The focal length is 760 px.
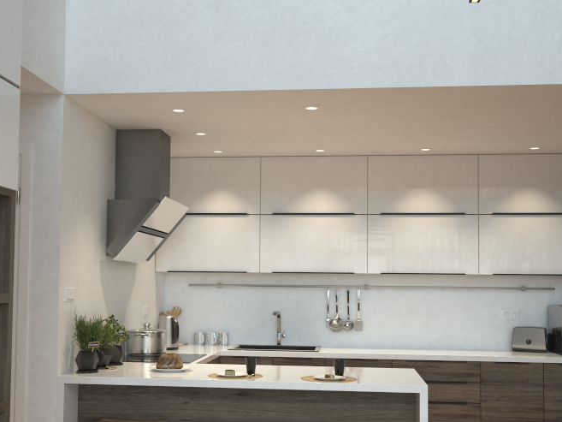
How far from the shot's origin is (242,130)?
5.17m

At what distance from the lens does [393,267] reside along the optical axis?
19.7 feet

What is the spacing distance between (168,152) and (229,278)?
4.93 feet

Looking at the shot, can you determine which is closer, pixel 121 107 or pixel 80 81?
pixel 80 81

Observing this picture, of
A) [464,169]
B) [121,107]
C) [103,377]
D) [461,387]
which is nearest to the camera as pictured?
[103,377]

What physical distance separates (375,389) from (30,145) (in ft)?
7.53

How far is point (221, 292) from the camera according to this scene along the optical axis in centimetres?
643

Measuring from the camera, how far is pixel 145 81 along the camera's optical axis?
4.17 m

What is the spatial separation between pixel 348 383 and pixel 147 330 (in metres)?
1.77

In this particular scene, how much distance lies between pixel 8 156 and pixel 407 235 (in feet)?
12.7

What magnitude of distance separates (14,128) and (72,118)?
1.57m

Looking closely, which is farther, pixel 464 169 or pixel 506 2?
pixel 464 169

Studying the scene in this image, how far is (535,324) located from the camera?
6.19 meters

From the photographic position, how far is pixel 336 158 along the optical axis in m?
6.14

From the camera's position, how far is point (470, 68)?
13.2 ft

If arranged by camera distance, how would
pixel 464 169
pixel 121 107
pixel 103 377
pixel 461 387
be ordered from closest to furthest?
pixel 103 377
pixel 121 107
pixel 461 387
pixel 464 169

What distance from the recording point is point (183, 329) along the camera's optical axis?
6430 millimetres

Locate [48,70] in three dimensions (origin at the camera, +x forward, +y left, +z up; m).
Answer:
(3.99, 1.22, 0.74)

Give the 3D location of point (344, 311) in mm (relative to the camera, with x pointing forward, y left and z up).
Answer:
(6329, -528, -837)

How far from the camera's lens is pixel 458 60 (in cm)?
403

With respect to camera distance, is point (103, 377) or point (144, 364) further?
point (144, 364)

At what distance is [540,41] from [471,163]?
82.7 inches

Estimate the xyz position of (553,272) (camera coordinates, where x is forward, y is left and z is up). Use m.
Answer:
(5.90, -2.10, -0.48)
